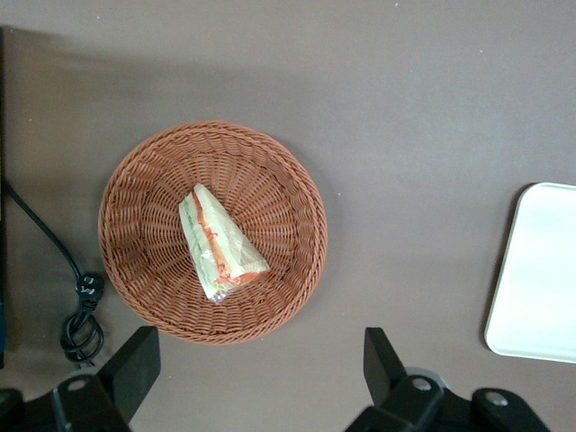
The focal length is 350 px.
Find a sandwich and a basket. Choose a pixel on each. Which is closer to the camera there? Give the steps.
Sandwich: pixel (218, 246), depth ≈ 39.9 cm
Basket: pixel (136, 180), depth ≈ 44.8 cm
Compare the depths: 39.9 < 44.8
Closer to the camera: sandwich
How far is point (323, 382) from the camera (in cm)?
54.4
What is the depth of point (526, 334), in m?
0.530
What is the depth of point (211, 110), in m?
0.466
